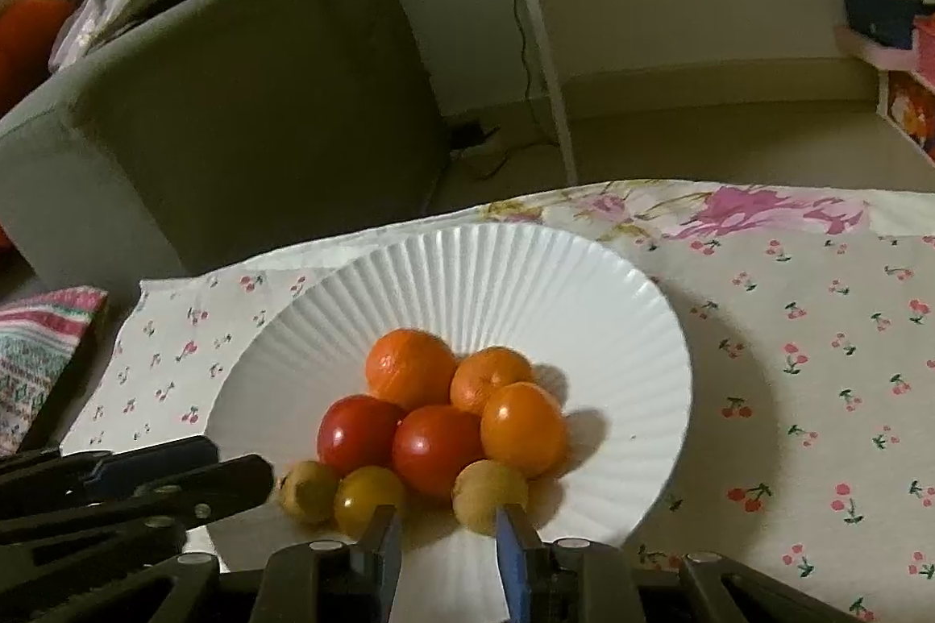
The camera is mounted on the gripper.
Input: Determine the physical width of the orange tomato at (523,429). Answer in centimeters. Use a full sentence.
Output: Edge to edge, the orange tomato at (523,429) spans 3.1 cm.
Input: How far into the scene is the white ribbed plate, counting from the camera (centimeters)? Use a full sentence.
Output: The distance from the camera to the white ribbed plate is 25.4 cm.
Input: Distance of the orange tomato at (523,429) from the lens (centimeters)? Use a full sentence.
Output: In camera coordinates, the orange tomato at (523,429) has a depth of 21.3 cm.
Input: From this vantage point, how far off is the yellow-green round fruit at (488,484) (centimeters)? Use a full sentence.
Output: The picture puts the yellow-green round fruit at (488,484) at a depth of 20.3 cm.
Input: How far is the white ribbed plate at (600,331) to the orange tomato at (523,429) (centimeters)? Use a full sentence.
Output: The distance of the white ribbed plate at (600,331) from the orange tomato at (523,429) is about 6.9 cm.
